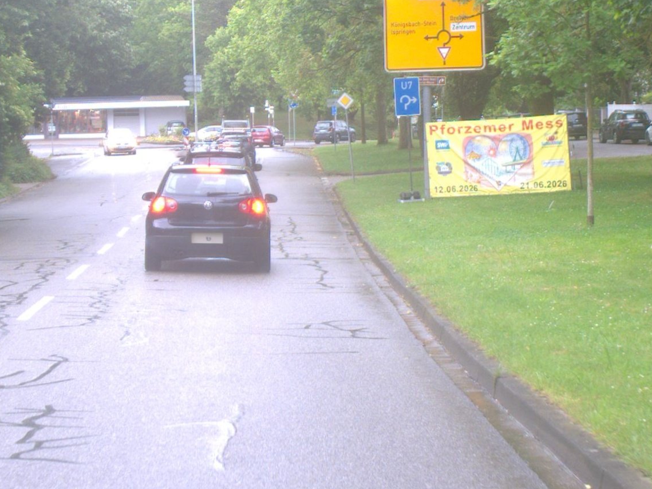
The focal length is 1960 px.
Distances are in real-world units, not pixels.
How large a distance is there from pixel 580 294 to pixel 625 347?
16.3 ft

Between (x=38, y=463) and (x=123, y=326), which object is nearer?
(x=38, y=463)

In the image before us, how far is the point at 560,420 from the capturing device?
446 inches

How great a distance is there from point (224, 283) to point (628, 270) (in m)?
4.94

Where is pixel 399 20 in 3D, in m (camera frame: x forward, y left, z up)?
(54.15, -2.03, 6.14)

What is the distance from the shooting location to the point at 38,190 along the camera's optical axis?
2435 inches

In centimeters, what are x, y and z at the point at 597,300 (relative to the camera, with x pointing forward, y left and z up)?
(1804, -248, -51)

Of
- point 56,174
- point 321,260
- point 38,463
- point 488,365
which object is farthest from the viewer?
point 56,174

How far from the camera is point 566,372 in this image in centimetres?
1280

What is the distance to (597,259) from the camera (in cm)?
2457

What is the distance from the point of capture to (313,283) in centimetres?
2420

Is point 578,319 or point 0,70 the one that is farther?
point 0,70

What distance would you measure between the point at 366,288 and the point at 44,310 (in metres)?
4.82

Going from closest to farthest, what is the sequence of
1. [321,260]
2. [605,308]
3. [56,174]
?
[605,308] → [321,260] → [56,174]

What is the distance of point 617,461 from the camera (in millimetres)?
9470

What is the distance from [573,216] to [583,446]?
24020 millimetres

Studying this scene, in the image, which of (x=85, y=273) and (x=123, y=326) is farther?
(x=85, y=273)

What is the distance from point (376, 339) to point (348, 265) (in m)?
10.5

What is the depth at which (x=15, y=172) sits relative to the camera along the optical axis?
62.7 m

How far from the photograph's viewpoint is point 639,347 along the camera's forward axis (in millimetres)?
14081

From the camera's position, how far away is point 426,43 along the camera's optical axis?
1841 inches

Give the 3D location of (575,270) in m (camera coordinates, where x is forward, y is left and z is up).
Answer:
(22.36, -2.82, -0.29)

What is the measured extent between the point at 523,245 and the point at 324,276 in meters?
3.56
